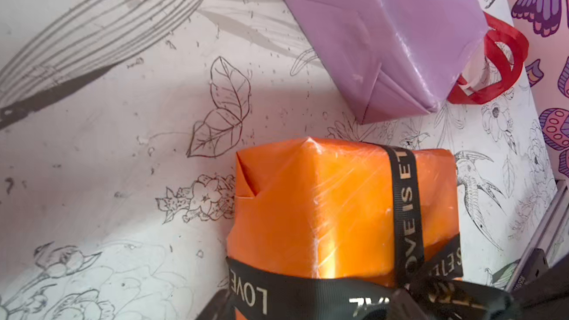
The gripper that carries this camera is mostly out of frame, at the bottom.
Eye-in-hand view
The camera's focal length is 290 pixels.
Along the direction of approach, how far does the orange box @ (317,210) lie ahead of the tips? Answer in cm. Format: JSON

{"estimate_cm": 3.9}

